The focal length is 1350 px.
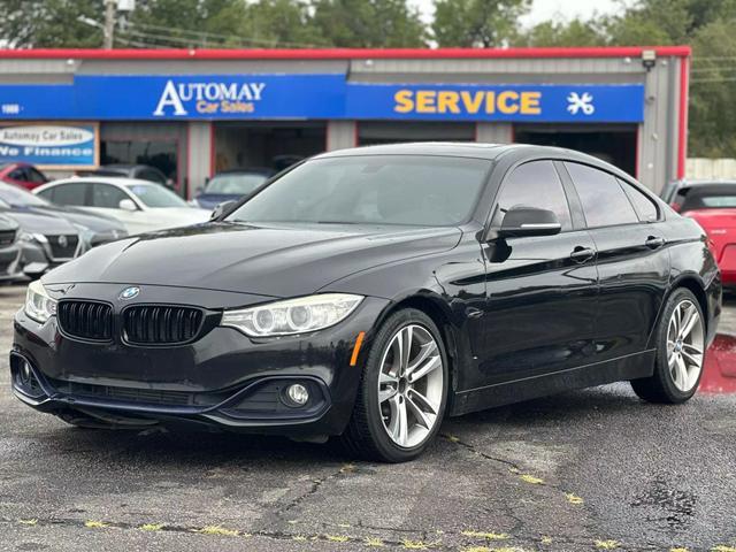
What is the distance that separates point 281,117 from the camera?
3378 centimetres

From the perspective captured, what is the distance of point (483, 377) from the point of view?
6.32 metres

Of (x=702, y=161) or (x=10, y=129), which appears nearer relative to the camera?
(x=10, y=129)

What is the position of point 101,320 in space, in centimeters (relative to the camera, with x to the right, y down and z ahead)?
(-112, 19, 569)

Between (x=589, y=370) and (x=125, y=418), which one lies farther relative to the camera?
(x=589, y=370)

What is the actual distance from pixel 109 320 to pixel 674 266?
3540 millimetres

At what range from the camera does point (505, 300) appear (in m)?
6.41

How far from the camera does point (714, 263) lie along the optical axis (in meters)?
8.33

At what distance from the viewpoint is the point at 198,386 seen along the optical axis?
548cm

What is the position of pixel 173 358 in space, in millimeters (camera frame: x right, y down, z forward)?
(-791, 334, 5496)

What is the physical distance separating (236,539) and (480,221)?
8.18ft

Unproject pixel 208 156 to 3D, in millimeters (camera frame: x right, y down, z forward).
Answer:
(-4095, -3060, 34812)

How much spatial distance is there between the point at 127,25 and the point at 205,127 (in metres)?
38.2

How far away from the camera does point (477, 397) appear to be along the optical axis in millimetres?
6332

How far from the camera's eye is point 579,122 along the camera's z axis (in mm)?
32531

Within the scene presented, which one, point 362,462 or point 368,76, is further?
point 368,76

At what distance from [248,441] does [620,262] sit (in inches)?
90.8

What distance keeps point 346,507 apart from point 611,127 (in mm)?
28520

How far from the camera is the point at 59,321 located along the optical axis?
5836mm

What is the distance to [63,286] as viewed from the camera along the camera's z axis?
5930mm

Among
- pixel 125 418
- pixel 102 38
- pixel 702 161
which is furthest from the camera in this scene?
pixel 102 38

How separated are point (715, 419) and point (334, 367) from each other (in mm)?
2741

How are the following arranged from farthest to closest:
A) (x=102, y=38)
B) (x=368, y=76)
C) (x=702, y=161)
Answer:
(x=102, y=38), (x=702, y=161), (x=368, y=76)
